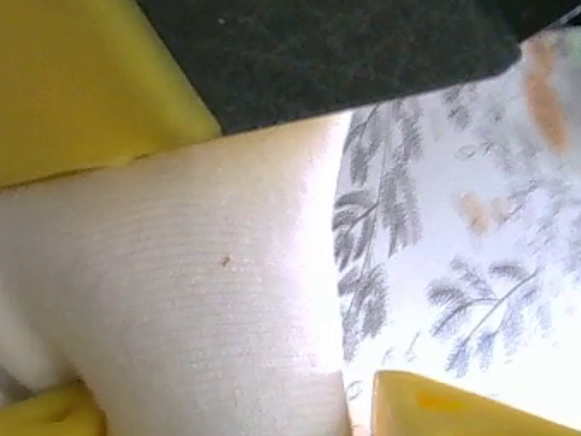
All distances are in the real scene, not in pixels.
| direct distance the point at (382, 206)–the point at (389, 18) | 12 cm. |
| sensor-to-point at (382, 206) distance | 19 cm. |
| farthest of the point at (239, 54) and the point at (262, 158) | The point at (262, 158). |
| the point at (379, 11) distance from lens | 6 cm. |
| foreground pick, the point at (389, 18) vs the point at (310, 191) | The point at (389, 18). |
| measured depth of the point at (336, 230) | 17 cm. |
